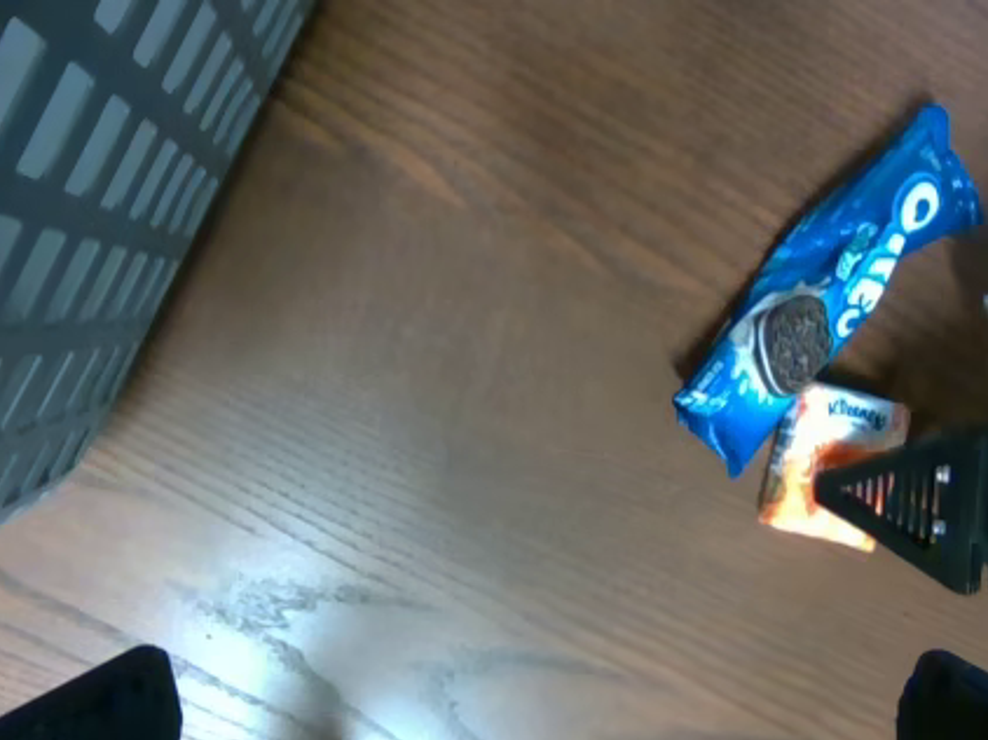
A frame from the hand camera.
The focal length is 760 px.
The left-right offset of the packet at (x=907, y=207) with respect to the end effector is 16.7 centimeters to the right.
Measured from the camera, the packet at (x=907, y=207) is 33.7 centimeters away.
In the wrist camera image, the vertical offset of the packet at (x=907, y=207) from the gripper's pointing line is 1.0 centimeters up.
